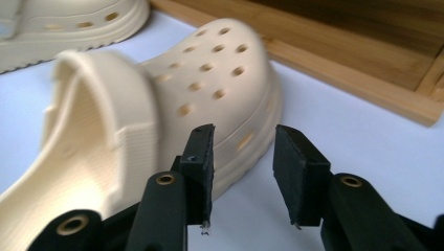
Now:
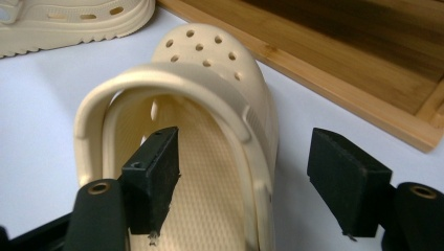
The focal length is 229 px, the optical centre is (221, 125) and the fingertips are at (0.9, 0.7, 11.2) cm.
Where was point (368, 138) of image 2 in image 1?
[370, 118]
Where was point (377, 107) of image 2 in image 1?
[377, 86]
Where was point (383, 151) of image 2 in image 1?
[386, 129]
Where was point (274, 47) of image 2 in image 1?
[270, 38]
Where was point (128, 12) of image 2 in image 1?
[123, 16]
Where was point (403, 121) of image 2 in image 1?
[404, 98]
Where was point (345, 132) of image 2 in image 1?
[346, 114]
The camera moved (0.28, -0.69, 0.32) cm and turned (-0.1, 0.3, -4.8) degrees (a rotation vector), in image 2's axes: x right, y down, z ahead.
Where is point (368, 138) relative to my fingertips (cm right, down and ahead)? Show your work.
Match in image 1: (370, 118)
Lens distortion: small
Without the rotation = (370, 118) rotated by (0.1, -0.3, 4.8) degrees = (368, 130)
Shift in y = 130 - 138 = -8 px, too small to triangulate
Depth by eye ≈ 18.5 cm
Right of the camera = (x - centre x) × depth / focal length = (368 - 221) × 18.5 / 229 = 11.9 cm
Down from the camera = (y - centre y) × depth / focal length = (138 - 125) × 18.5 / 229 = 1.1 cm
From the fingertips = (right, down, depth) - fingertips = (11.9, 1.1, 18.5) - (0.9, 0.7, 11.2) = (11.0, 0.4, 7.3) cm
Between the fingers? no
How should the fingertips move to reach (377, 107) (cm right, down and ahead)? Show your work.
Match in image 1: (377, 86)
Lens distortion: small
Without the rotation = (377, 86) rotated by (0.1, -0.3, 4.8) degrees = (378, 99)
Shift in y = 99 - 107 = -8 px, too small to triangulate
Depth by eye ≈ 19.1 cm
Right of the camera ≈ 13.2 cm
Down from the camera ≈ -1.5 cm
From the fingertips = (right, down, depth) - fingertips = (13.2, -1.5, 19.1) - (0.9, 0.7, 11.2) = (12.3, -2.2, 7.9) cm
Between the fingers? no
